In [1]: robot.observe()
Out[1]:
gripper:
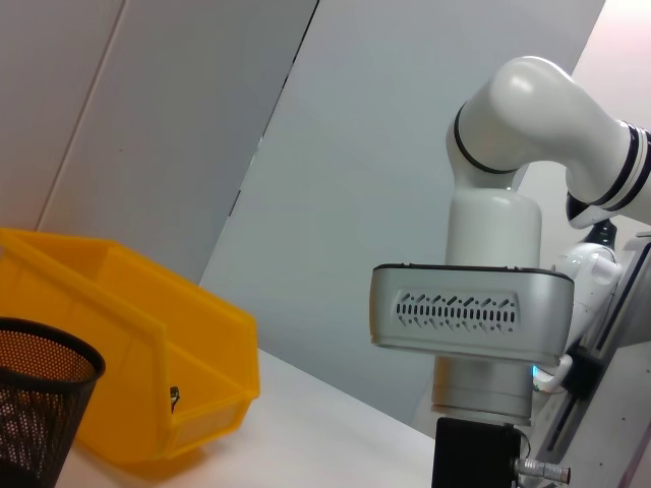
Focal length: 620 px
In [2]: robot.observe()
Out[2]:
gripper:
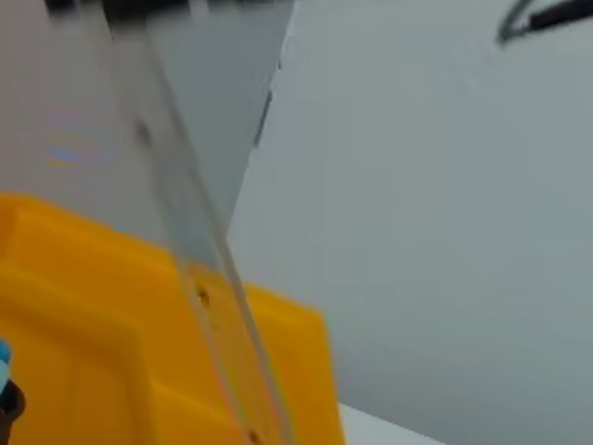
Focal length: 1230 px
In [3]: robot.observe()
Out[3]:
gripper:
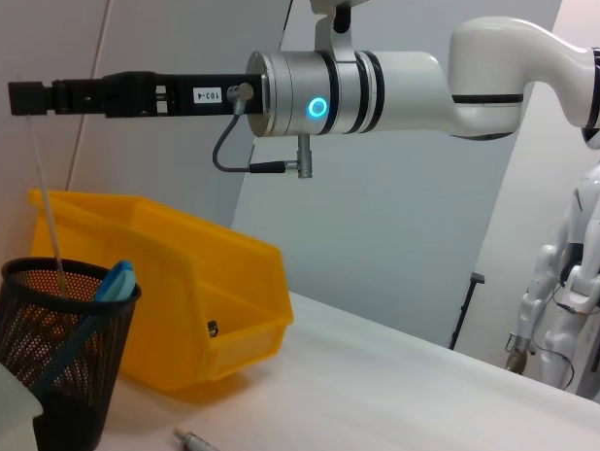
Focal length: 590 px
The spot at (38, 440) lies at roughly thirty-four centimetres from the camera.
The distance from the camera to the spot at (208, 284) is fifty-nine centimetres.
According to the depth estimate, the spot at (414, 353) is seventy-seven centimetres from the camera.
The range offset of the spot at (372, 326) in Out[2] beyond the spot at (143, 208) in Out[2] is thirteen centimetres.
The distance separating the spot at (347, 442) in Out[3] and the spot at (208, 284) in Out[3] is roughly twenty-one centimetres.
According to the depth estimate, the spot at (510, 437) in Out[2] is ninety-five centimetres from the camera.
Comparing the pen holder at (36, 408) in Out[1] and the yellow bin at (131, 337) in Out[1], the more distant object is the yellow bin.
